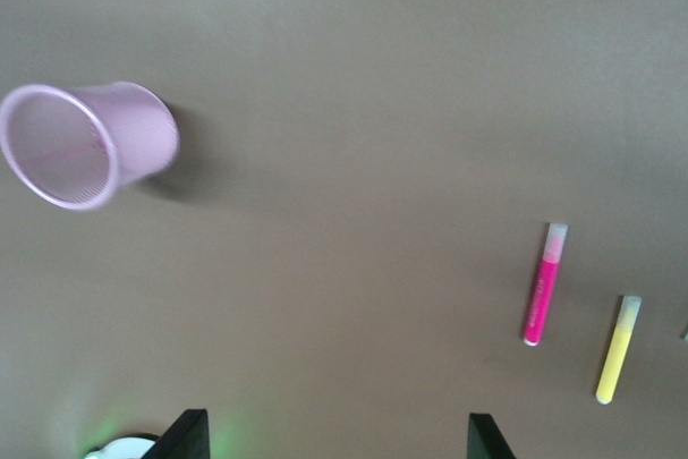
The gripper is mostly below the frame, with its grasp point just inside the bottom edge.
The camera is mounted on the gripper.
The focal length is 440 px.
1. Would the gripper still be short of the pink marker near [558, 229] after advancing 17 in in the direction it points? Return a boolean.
False
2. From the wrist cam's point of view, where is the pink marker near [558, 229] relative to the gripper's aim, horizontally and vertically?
Right: 7.3 in, up: 3.2 in
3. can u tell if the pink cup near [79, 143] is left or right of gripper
Left
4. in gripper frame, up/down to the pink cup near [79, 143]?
Up: 6.2 in
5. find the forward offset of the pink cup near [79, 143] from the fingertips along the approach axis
9.4 in
